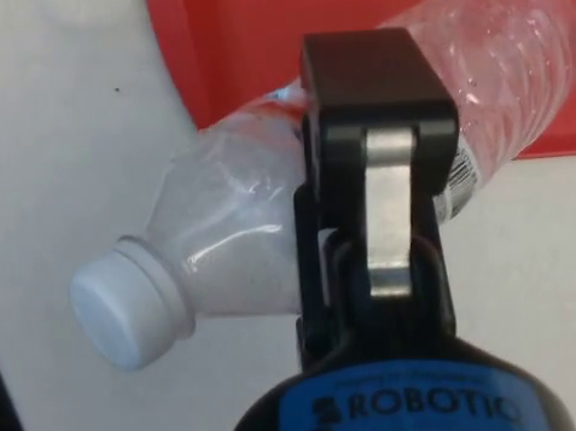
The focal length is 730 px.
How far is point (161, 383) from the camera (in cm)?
59.3
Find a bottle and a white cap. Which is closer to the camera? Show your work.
Bottle: at (502, 40), depth ≈ 28.0 cm
White cap: at (129, 306), depth ≈ 23.2 cm
Depths: 23.2 < 28.0
Closer: white cap
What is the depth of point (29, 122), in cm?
49.7
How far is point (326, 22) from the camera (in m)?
0.437
